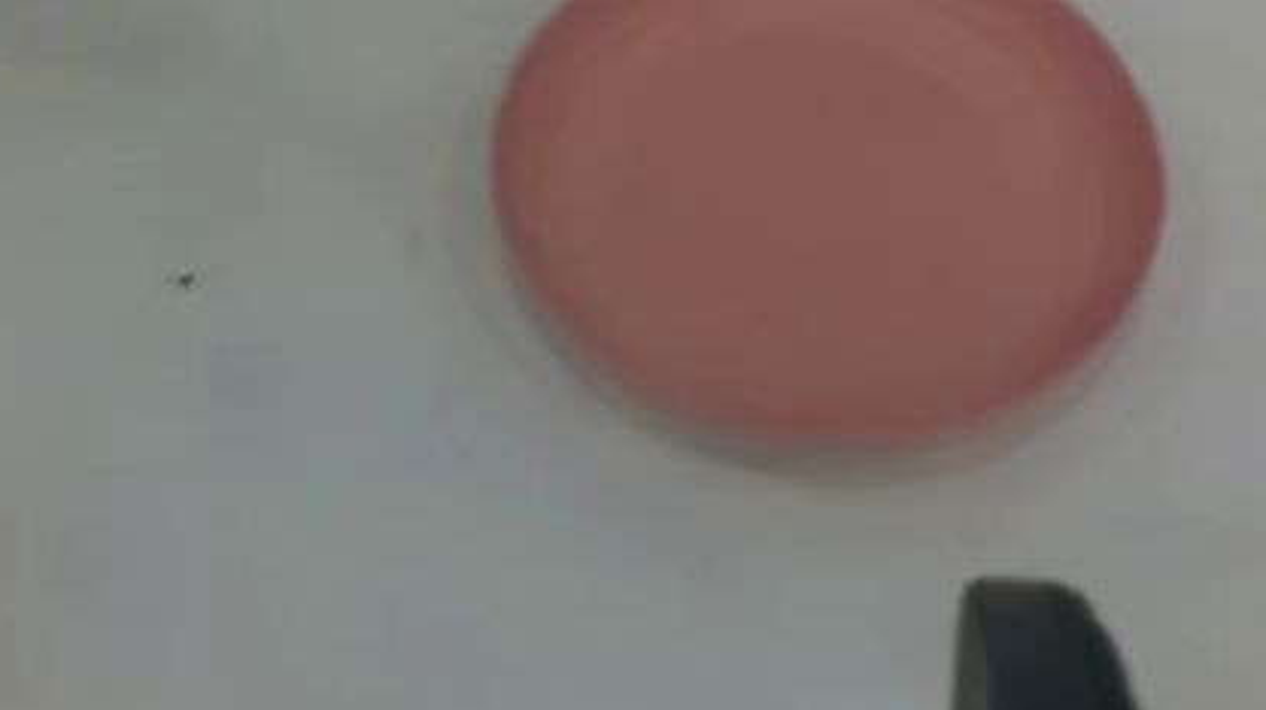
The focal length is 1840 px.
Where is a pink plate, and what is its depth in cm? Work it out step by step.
Location: (830, 177)
Edges: (496, 182), (1164, 182)
Span in the image = 1164 − 496 = 668 px
Physical span ≈ 20.1 cm
Distance = focal length × physical span ÷ span in the image = 1840 × 20.1 ÷ 668 = 55.4 cm
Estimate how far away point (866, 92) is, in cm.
59.0
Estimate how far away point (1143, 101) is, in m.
0.574
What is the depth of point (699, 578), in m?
0.500
